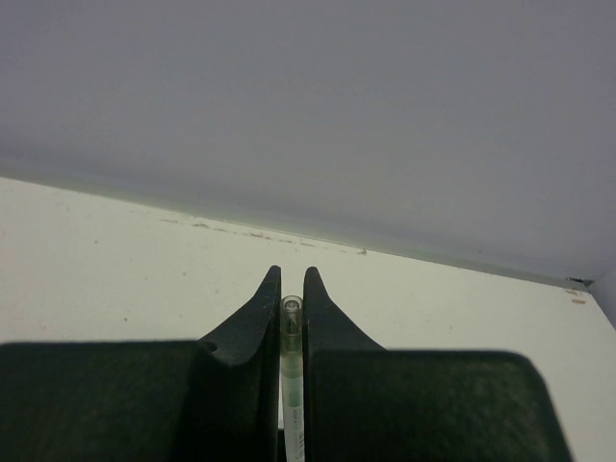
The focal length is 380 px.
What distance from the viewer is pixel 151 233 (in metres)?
0.461

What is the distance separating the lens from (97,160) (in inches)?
18.75

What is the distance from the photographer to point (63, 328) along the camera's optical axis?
0.352 m

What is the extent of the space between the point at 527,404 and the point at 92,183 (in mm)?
563

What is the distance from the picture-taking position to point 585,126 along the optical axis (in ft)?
1.545

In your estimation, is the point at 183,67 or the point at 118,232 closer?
the point at 183,67

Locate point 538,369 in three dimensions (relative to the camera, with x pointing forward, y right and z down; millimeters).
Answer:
(33, 20, 12)

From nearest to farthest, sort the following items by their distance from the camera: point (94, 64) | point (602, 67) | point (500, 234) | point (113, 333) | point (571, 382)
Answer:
point (113, 333) < point (94, 64) < point (602, 67) < point (571, 382) < point (500, 234)

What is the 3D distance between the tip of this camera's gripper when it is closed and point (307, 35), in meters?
0.324

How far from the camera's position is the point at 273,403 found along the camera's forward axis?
10.7 cm

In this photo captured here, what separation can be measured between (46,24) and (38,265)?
0.240m

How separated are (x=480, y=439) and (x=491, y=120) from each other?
0.501m

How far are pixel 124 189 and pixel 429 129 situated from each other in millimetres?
406

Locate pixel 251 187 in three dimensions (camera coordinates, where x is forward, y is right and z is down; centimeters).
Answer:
(51.7, -8.6, -6.4)

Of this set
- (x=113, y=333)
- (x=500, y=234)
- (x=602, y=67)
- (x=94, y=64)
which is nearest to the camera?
(x=113, y=333)

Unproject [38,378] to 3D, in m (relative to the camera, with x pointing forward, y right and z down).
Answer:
(0.032, -0.024, 0.013)

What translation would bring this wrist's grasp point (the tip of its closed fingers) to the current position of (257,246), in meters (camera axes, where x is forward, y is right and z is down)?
(0.351, -0.067, -0.007)

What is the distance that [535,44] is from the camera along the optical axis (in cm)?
39.6

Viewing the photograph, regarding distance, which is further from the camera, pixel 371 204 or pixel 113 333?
pixel 371 204

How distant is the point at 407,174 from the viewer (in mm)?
513

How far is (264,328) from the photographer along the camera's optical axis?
0.297ft

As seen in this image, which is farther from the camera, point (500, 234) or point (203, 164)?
point (500, 234)

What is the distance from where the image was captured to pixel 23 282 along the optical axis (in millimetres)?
370

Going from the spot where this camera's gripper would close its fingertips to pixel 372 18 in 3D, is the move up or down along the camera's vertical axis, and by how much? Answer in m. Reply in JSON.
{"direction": "up", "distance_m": 0.239}

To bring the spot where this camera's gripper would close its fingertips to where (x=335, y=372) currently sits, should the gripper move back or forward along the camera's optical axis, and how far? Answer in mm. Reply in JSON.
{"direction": "back", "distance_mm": 109}

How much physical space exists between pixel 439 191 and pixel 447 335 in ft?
0.658

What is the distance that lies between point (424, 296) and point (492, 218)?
0.173m
